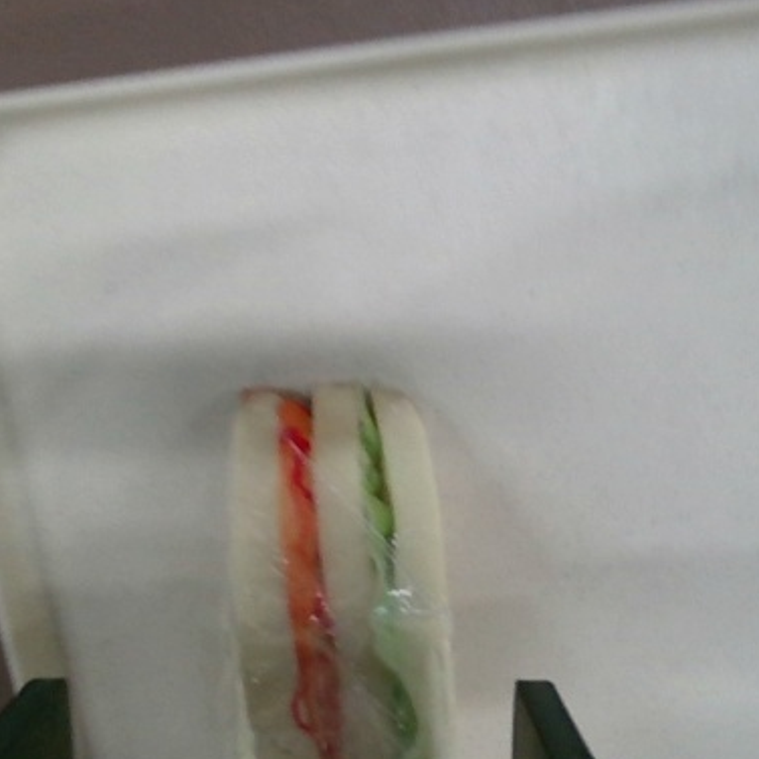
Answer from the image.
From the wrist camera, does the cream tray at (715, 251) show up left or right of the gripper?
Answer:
Right
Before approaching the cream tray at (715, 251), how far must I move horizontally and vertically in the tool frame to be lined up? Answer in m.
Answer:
0.100 m right and 0.093 m up
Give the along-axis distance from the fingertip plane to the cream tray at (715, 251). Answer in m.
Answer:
0.043 m
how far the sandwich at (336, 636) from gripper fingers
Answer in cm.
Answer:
1.4 cm
